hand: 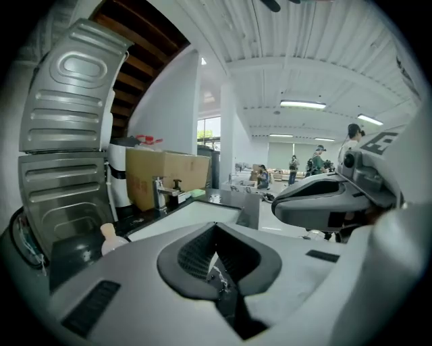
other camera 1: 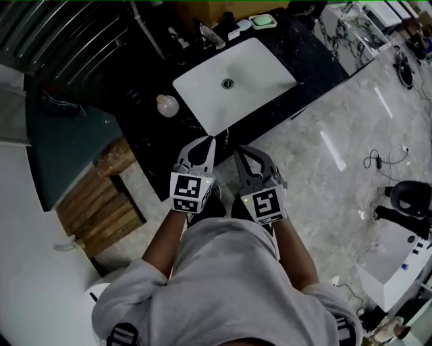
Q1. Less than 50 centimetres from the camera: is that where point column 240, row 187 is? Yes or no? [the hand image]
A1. no

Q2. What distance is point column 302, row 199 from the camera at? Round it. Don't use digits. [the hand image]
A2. nine centimetres

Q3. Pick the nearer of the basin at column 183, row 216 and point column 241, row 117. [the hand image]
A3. the basin at column 183, row 216

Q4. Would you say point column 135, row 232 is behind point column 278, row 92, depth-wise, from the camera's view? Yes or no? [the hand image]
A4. no

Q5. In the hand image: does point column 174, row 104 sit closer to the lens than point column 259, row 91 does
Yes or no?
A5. yes

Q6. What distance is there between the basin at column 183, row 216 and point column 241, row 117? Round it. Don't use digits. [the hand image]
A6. three hundred seventy centimetres

